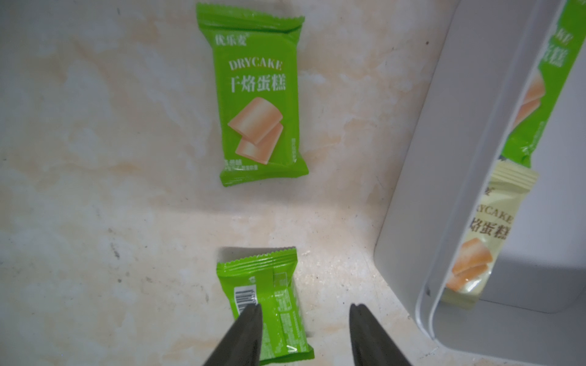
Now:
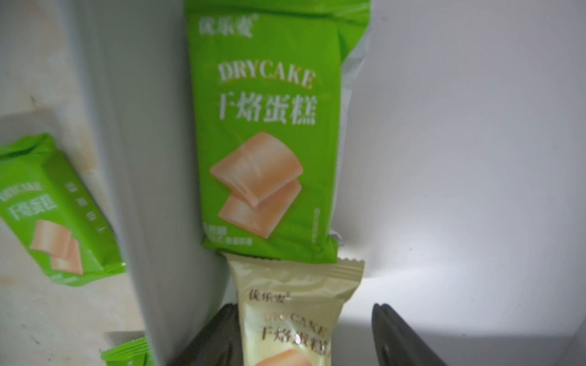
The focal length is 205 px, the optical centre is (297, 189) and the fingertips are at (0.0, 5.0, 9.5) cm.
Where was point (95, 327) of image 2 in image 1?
[210, 240]
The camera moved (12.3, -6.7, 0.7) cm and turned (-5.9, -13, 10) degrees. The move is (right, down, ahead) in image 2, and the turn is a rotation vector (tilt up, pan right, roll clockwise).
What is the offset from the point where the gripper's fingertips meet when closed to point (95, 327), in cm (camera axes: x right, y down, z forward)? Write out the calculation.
Match in image 1: (210, 240)
Lens distortion: small
Without the rotation = (210, 240) rotated by (5.9, 13, -10) degrees = (269, 225)
Parallax in x = 269 - 95 = 174 px
Pixels from centre = 269 - 297 = -28 px
Depth = (focal length × move right - pixels from centre × move ahead) / parallax = (205 × 12.3 - (-28) × 0.7) / 174 = (2521.5 - (-19.6)) / 174 = 2541.1 / 174 = 14.6 cm
Right of the camera ≈ -14.5 cm
Down from the camera ≈ 9.2 cm
Offset = (right, down, depth) - fingertips = (-14.5, 9.2, 14.6) - (0.0, 5.0, 9.5) = (-14.5, 4.2, 5.1) cm
If I closed now, would that point be between the fingertips? no
